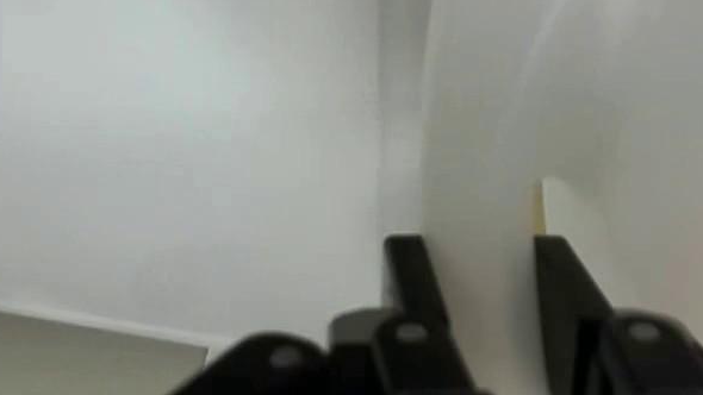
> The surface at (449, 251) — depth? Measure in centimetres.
16.2 centimetres
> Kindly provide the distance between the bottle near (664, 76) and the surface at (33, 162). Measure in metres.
0.602 metres
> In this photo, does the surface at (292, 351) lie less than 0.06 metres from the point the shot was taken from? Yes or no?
no
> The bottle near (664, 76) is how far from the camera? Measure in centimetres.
18.8 centimetres
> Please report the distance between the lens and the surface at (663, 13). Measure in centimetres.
18.6 centimetres
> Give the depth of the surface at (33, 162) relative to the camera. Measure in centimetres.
69.6 centimetres
